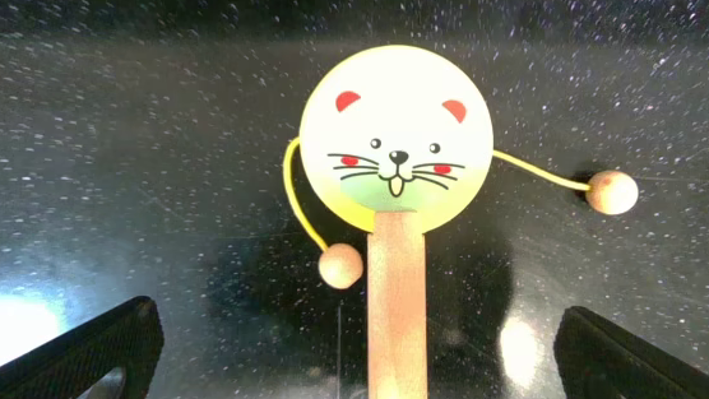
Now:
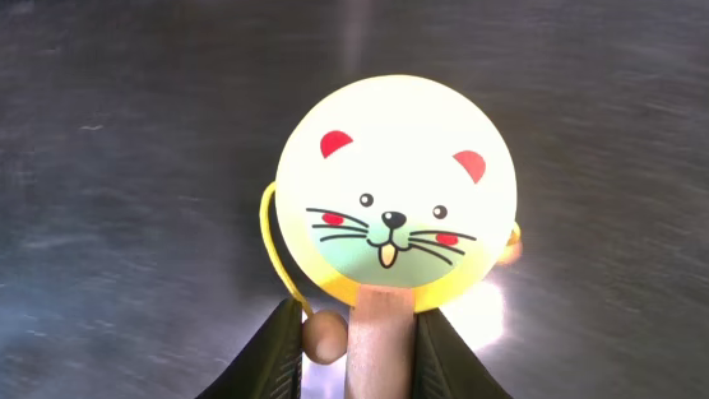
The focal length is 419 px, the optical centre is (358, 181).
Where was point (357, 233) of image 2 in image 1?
moved
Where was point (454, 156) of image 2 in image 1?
moved
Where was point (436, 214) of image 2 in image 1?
moved
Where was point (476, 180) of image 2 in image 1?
moved
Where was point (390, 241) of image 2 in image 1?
moved
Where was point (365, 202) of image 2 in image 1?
moved
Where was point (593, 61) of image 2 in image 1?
out of view
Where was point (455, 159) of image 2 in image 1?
moved
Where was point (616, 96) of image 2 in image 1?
out of view
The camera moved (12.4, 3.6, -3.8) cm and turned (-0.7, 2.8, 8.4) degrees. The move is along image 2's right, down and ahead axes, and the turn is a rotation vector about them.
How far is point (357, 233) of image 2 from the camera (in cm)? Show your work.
In image 1: it moved, so can't triangulate
Estimated depth: about 8.7 cm
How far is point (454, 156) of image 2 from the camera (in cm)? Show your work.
In image 1: it moved, so can't triangulate
Estimated depth: about 8.4 cm
